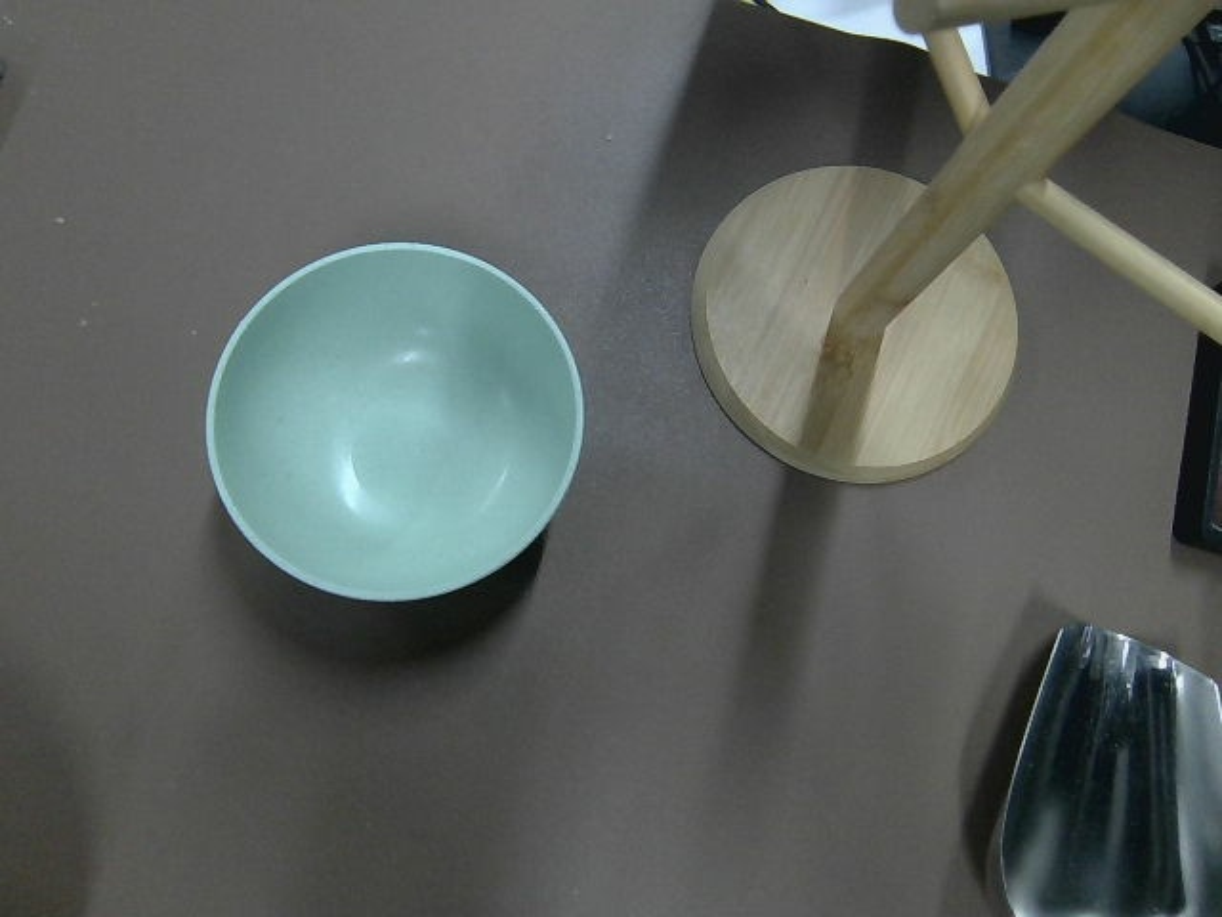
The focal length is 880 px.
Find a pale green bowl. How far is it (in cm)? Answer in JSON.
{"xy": [396, 392], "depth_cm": 36.9}
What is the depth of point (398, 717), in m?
0.35
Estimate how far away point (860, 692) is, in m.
0.37
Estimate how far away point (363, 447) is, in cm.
36.3
